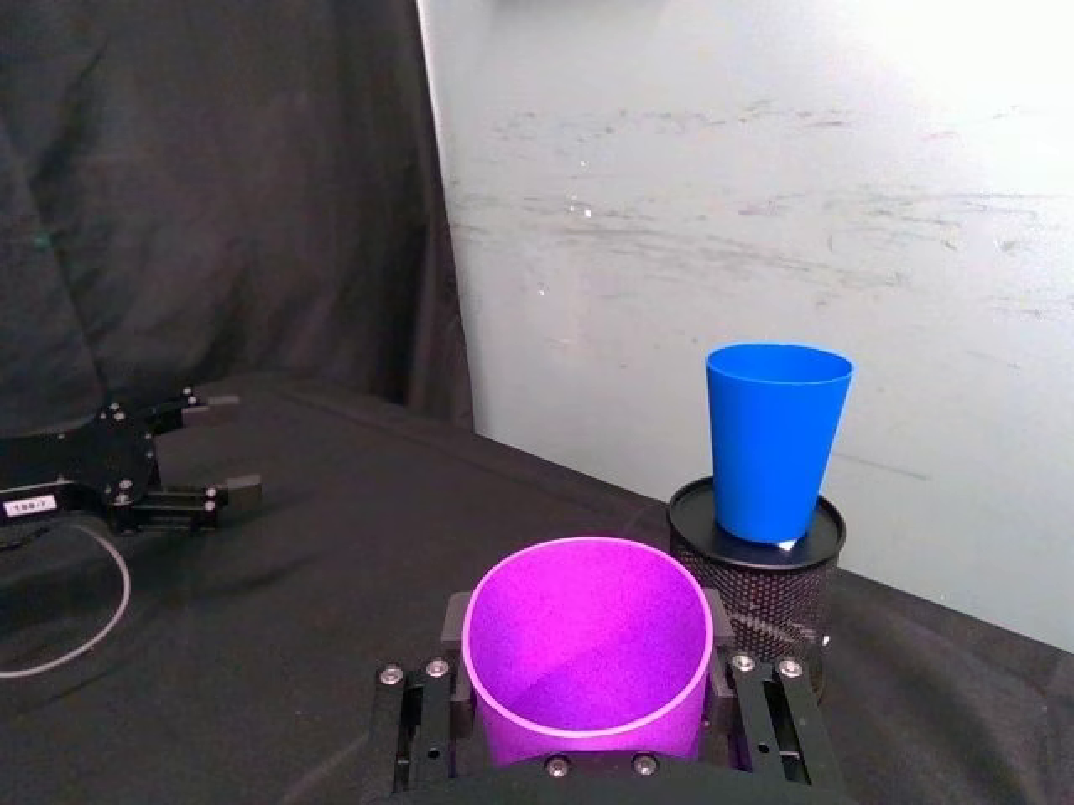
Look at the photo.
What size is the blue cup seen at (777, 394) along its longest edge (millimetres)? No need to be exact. roughly 98 mm
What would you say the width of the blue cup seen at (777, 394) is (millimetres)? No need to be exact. roughly 50 mm
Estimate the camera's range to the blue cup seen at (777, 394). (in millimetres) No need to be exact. roughly 270 mm
